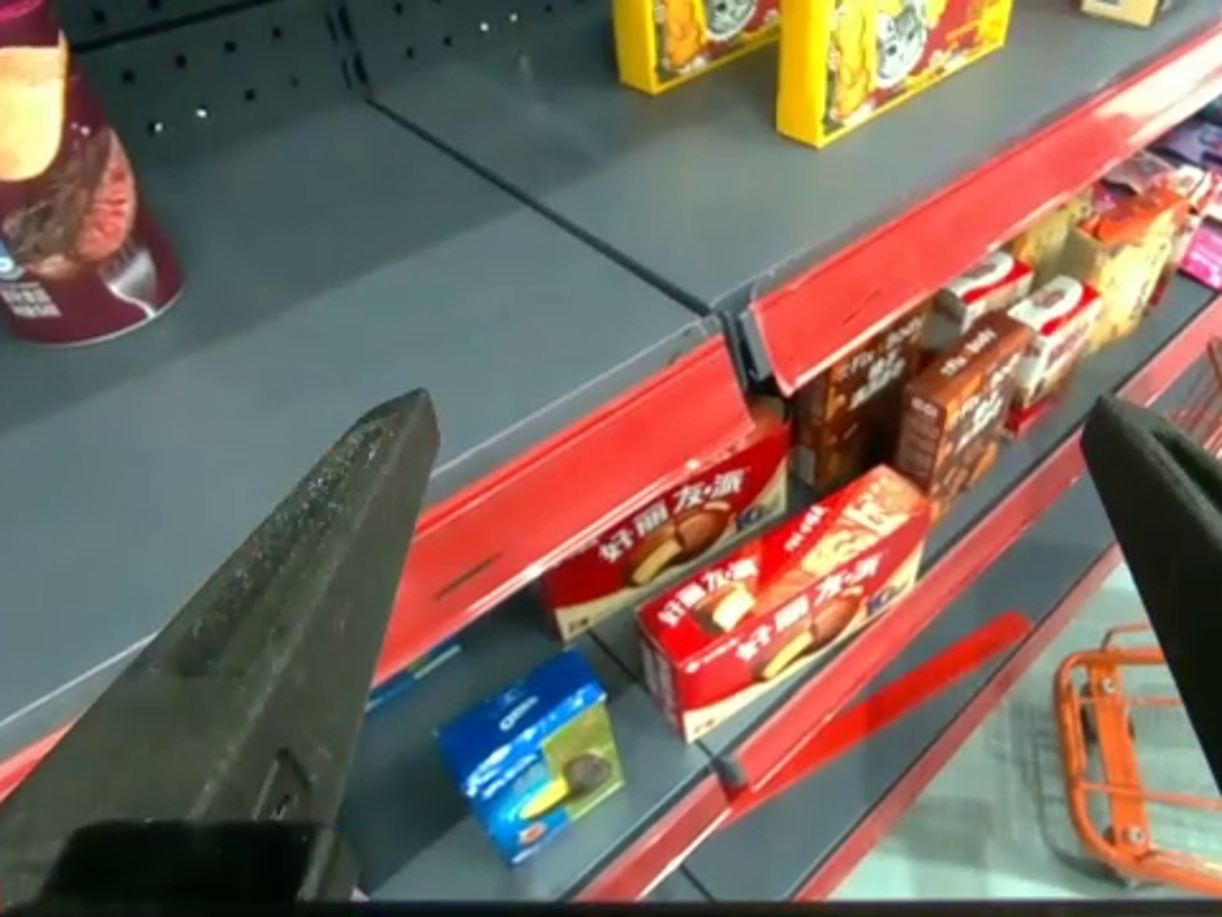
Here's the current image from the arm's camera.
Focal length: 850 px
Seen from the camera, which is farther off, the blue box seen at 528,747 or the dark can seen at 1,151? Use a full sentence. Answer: Of the blue box seen at 528,747 and the dark can seen at 1,151, the more distant from the viewpoint is the blue box.
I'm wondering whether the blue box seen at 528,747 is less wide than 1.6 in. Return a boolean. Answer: False
